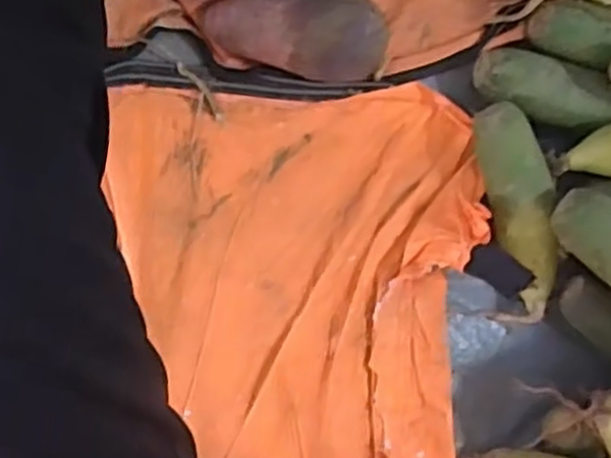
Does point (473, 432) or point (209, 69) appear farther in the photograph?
point (473, 432)

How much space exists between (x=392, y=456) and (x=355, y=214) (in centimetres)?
21.1

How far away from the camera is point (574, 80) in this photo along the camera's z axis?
2.183 ft

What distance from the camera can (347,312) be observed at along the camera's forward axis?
66.8 cm

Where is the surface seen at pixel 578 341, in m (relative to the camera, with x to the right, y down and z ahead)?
(0.239, 0.100, 0.718)

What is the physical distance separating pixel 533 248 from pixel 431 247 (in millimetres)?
83

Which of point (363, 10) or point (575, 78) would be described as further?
point (575, 78)

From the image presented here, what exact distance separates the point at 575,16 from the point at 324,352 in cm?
34.6

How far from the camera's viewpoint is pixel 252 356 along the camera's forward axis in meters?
0.646

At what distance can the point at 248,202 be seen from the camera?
2.119 feet

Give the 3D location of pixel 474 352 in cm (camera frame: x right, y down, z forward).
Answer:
(14.6, 11.0, 70.7)

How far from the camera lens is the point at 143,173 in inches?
23.23

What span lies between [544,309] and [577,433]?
0.104m

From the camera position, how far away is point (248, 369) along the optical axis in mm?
646

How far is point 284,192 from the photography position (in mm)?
654

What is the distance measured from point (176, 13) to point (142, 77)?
2.61 inches

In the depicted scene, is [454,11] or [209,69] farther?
[454,11]

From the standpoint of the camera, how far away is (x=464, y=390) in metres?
0.709

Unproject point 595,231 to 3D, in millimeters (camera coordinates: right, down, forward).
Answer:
(223, 2, 635)

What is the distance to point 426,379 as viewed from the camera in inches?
26.95

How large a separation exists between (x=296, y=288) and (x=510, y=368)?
0.213 m
